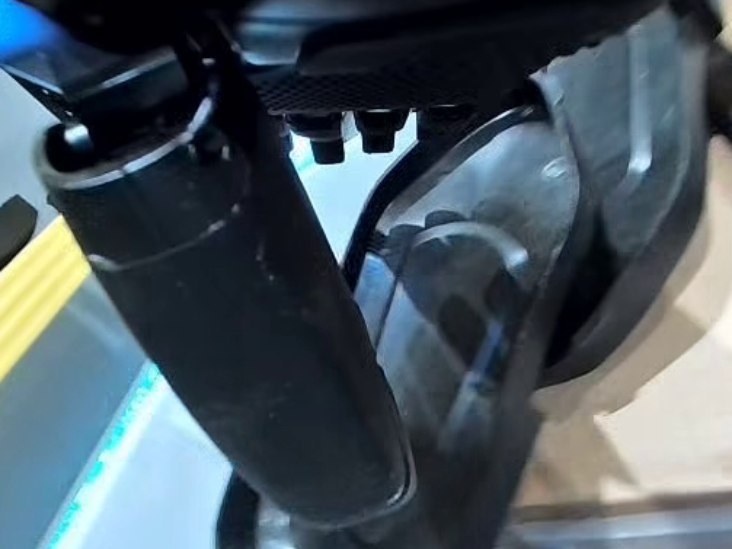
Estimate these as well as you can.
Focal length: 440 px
[INFO] the point at 272,398 depth value: 68 millimetres
[INFO] the point at 237,396 depth (from camera): 66 millimetres
[INFO] nearest to cam (the point at 524,9|the point at 598,405): the point at 524,9
